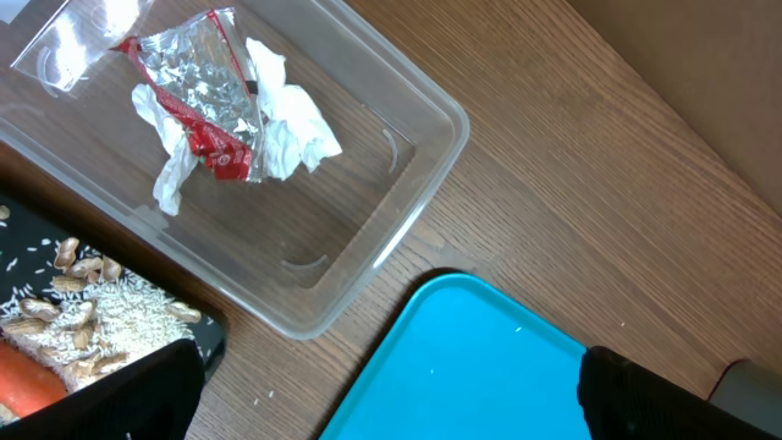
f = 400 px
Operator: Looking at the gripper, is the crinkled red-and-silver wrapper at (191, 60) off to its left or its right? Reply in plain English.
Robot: Relative to the end effector, the crinkled red-and-silver wrapper falls on the left.
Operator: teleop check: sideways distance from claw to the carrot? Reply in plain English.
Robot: The sideways correction needed to align the end effector with the carrot is 26.1 cm left.
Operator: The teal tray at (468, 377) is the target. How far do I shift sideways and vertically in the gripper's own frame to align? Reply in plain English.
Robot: Aligning the claw with the teal tray at (468, 377) in gripper coordinates takes 7.0 cm right and 21.8 cm down.
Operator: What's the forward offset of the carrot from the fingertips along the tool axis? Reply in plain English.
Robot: Counting only the direction the gripper points, the carrot is ahead of the jaw tips by 13.1 cm.
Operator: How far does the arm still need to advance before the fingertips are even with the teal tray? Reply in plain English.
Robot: The approach depth from the fingertips to the teal tray is about 19.4 cm.
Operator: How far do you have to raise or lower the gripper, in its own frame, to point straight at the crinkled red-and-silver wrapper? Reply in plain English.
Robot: Looking through the wrist camera, the vertical separation between the gripper's forward line and the crinkled red-and-silver wrapper is 5.2 cm up.
